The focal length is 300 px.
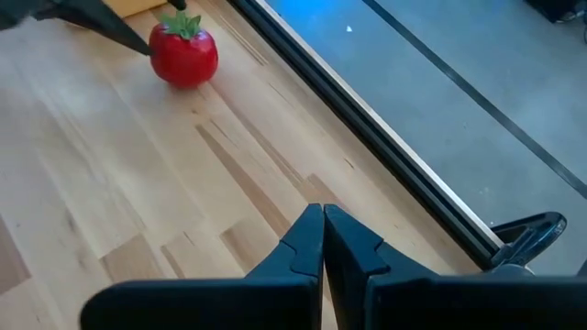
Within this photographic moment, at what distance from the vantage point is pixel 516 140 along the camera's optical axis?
1.557 metres

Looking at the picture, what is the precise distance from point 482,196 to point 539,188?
0.341 metres

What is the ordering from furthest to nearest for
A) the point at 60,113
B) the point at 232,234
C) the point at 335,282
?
the point at 60,113 → the point at 232,234 → the point at 335,282

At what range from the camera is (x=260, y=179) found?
0.997 ft

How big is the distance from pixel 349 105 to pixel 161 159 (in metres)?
0.210

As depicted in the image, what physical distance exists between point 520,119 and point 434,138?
58.4cm

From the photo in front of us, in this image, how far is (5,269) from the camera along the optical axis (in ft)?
0.780

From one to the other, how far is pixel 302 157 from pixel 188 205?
0.408ft

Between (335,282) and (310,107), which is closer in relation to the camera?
(335,282)

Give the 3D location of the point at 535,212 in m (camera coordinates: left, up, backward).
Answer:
(-1.107, -0.217, -1.384)

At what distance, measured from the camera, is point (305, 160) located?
32.0 centimetres

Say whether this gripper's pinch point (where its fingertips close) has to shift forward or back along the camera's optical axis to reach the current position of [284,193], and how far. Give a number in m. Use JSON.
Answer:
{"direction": "forward", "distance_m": 0.192}

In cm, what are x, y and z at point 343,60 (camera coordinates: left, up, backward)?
(-23.9, 57.2, -160.3)

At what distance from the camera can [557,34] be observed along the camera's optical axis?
6.572ft

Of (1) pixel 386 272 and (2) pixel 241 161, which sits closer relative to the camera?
(1) pixel 386 272

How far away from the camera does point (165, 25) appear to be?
0.286m

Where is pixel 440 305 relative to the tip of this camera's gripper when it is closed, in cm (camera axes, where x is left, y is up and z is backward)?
(-0.7, 0.1, 7.3)

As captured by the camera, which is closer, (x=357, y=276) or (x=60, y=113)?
(x=357, y=276)

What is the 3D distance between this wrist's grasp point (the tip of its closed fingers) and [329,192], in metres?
0.201

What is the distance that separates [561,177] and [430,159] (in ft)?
2.375

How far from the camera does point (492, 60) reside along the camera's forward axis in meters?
1.789

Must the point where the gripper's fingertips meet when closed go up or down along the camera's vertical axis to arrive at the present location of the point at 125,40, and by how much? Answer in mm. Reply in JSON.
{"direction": "up", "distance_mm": 122}

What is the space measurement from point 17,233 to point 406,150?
37.3 centimetres

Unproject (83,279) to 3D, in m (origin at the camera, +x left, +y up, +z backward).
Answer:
(0.179, -0.093, -0.243)

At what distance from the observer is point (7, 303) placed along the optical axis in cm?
22.9

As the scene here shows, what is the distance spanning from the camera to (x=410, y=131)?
1467mm

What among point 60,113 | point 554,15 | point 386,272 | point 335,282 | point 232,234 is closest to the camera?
point 386,272
